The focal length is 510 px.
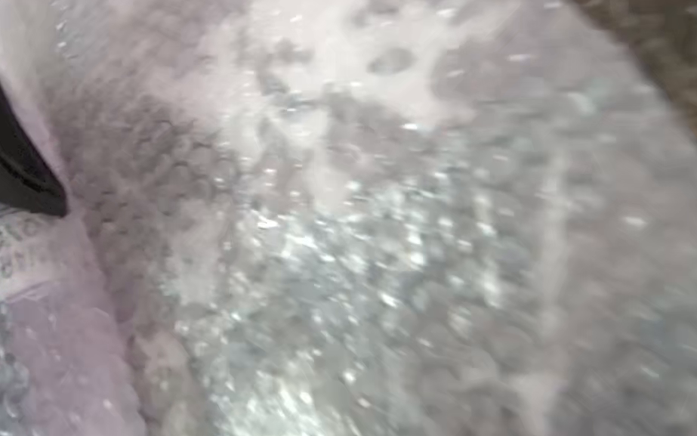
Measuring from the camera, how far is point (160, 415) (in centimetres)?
17.9

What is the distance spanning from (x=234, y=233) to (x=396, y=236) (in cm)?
5.8

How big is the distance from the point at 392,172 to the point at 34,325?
126 mm

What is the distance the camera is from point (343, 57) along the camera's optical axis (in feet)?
0.58

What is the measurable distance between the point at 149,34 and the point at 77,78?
0.04 metres

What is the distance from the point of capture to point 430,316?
6.26 inches

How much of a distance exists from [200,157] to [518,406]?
5.06 inches

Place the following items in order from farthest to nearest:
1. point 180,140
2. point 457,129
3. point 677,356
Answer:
point 180,140 > point 457,129 > point 677,356

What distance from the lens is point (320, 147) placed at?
6.92 inches

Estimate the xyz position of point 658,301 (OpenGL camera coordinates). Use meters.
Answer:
(0.075, -0.019, -0.145)

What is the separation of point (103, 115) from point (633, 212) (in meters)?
0.19

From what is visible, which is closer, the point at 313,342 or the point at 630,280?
the point at 630,280

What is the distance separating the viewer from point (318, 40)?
18.2 cm

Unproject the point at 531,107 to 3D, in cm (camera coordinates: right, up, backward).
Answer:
(5.1, 3.0, -16.0)

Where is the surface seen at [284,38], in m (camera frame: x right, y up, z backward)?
(-0.025, 0.063, -0.186)

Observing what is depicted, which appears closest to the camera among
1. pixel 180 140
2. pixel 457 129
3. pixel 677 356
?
pixel 677 356

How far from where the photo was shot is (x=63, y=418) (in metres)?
0.15

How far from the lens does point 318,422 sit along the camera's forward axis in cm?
16.3

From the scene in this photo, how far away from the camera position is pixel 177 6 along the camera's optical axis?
0.20 meters

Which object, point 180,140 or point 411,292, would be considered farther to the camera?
point 180,140

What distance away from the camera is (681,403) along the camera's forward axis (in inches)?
5.57

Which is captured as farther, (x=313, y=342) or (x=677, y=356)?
(x=313, y=342)

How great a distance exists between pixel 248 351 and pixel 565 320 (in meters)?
0.10
